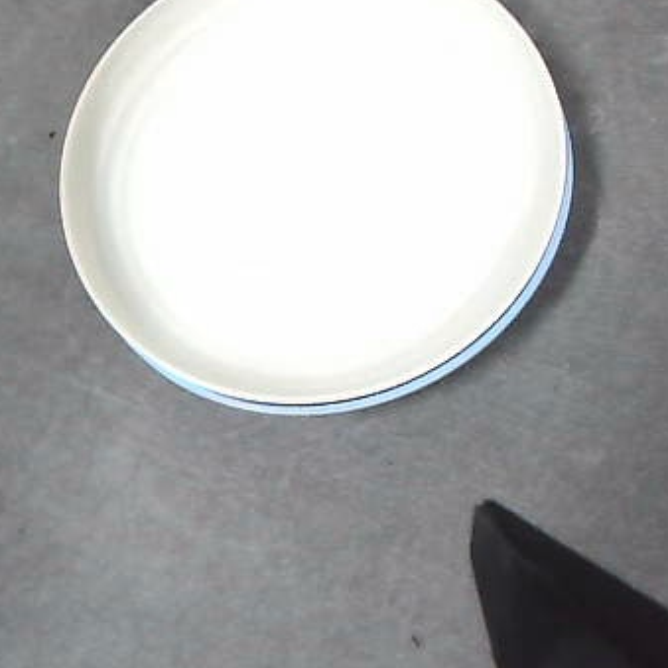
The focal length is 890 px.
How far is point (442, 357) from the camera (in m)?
0.326
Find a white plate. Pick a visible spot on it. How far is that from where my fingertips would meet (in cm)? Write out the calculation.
Where the fingertips would meet: pixel (229, 533), depth ≈ 12.3 cm
White plate: pixel (316, 166), depth ≈ 39.1 cm
Forward = object depth - fingertip depth = 39.1 - 12.3 = 26.8 cm
Right of the fingertips ≈ 4.0 cm
Down from the fingertips ≈ -9.8 cm
Distance = √(forward² + right² + down²) = √(26.8² + 4.0² + (-9.8)²) = 28.8 cm
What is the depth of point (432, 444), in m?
0.337
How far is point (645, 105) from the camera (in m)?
0.365
